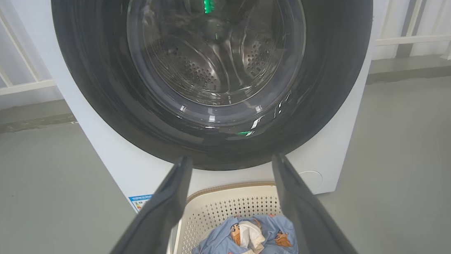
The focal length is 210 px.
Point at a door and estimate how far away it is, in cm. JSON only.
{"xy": [329, 83], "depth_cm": 35.9}
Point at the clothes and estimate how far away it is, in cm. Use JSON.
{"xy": [281, 231], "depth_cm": 47.1}
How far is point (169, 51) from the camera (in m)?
0.374
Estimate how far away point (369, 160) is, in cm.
71.0
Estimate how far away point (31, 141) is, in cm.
100.4
